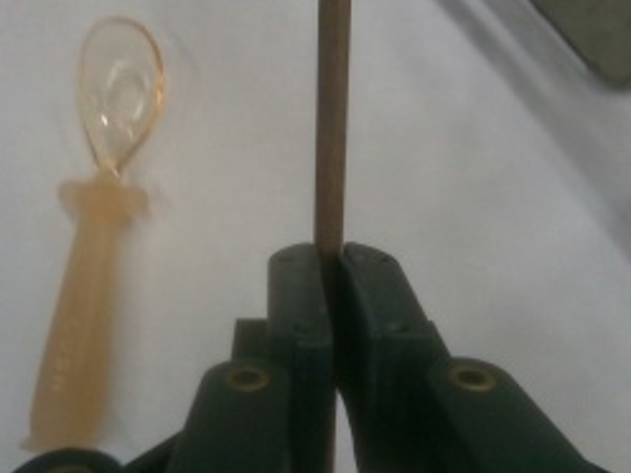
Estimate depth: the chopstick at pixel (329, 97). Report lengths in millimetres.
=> approximately 86 millimetres
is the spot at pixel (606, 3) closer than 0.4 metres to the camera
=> yes
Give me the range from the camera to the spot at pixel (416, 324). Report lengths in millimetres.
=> approximately 78 millimetres
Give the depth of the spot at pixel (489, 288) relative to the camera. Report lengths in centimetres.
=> approximately 17.5 centimetres
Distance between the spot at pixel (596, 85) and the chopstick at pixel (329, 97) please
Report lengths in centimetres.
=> approximately 14.1 centimetres
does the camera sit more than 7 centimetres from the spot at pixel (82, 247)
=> yes
